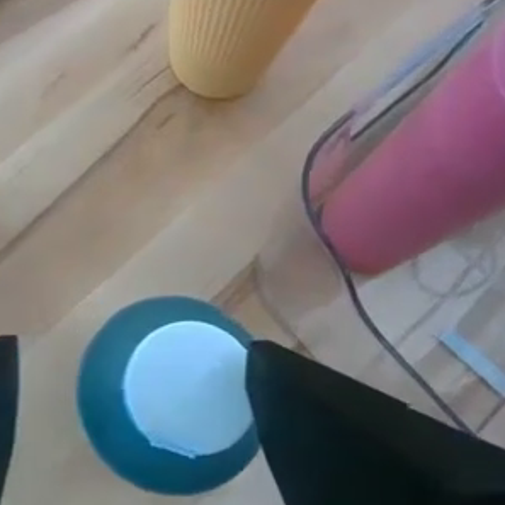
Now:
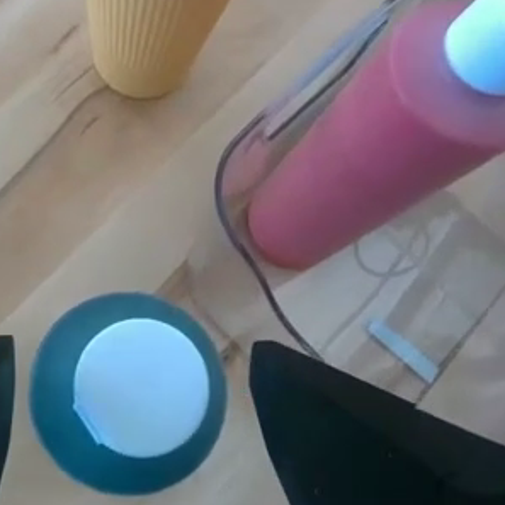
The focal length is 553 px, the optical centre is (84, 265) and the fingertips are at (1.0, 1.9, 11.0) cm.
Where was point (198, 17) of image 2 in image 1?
[282, 18]
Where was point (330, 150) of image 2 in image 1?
[421, 148]
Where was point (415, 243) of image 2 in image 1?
[483, 261]
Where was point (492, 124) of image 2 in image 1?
out of view
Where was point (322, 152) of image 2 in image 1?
[411, 150]
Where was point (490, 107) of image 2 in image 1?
out of view
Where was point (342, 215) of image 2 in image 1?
[431, 213]
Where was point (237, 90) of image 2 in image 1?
[312, 93]
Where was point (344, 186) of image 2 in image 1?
[435, 182]
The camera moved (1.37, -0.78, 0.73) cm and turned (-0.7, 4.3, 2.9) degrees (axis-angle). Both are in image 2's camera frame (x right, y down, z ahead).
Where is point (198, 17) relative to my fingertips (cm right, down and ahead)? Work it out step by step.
Same point in image 1: (282, 18)
Lens distortion: small
With the camera's turn undone = (282, 18) rotated by (0.7, -4.3, -2.9) degrees = (225, 7)
Parallax in x = 225 - 198 = 27 px
Pixels from centre = 225 - 84 = 141 px
Depth = (focal length * move right - pixels from centre * move ahead) / parallax = (553 * 1.37 - 141 * 0.73) / 27 = (757.61 - 102.93) / 27 = 654.68 / 27 = 24.2 cm
Right of the camera = (x - centre x) * depth / focal length = (198 - 84) * 24.2 / 553 = 5.0 cm
Down from the camera = (y - centre y) * depth / focal length = (17 - 265) * 24.2 / 553 = -10.9 cm
From the fingertips = (right, down, depth) - fingertips = (5.0, -10.9, 24.2) - (1.0, 1.9, 11.0) = (4.0, -12.8, 13.2) cm
If I closed now, would that point be between the fingertips? no
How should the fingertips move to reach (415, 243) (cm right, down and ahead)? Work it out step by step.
Same point in image 1: (483, 261)
Lens distortion: too large to triangulate
Depth ~ 29.0 cm
Right of the camera ~ 17.6 cm
Down from the camera ~ -1.1 cm
From the fingertips = (right, down, depth) - fingertips = (17.6, -1.1, 29.0) - (1.0, 1.9, 11.0) = (16.6, -3.0, 18.0) cm
If I closed now, would that point be between the fingertips? no
